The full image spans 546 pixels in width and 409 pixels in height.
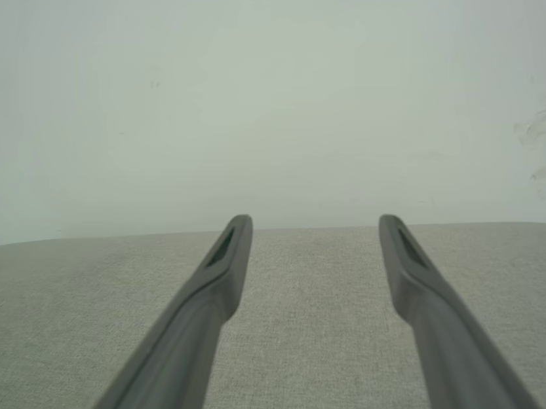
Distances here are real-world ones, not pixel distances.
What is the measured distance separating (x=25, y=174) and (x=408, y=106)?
0.910 m

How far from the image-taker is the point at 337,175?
658 millimetres

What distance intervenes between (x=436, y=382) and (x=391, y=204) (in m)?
0.634

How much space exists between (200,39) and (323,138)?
11.83 inches

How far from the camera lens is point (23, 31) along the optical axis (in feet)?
2.302

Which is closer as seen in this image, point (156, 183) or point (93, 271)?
point (93, 271)

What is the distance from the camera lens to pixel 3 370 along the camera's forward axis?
1.056 feet

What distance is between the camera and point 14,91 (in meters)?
0.761

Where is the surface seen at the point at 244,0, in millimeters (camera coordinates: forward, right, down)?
(583, -51, -370)

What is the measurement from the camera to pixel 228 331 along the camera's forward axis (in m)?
0.318

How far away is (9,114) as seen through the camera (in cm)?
78.6

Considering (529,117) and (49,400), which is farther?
(529,117)

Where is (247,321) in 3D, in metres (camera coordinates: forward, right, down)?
(0.326, -0.025, 0.119)

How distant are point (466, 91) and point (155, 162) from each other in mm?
656

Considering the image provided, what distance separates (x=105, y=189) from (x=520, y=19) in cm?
91.8

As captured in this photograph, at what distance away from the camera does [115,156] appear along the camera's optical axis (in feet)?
2.504

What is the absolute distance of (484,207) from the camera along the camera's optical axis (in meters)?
0.607

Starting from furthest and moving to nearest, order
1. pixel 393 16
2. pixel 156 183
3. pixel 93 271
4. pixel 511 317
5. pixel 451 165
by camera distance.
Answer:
pixel 156 183 → pixel 451 165 → pixel 393 16 → pixel 93 271 → pixel 511 317

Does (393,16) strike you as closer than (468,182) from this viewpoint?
Yes

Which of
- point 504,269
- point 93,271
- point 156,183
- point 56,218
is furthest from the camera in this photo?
point 56,218

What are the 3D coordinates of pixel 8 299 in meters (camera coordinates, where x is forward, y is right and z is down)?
(0.440, -0.341, 0.123)

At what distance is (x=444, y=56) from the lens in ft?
1.740
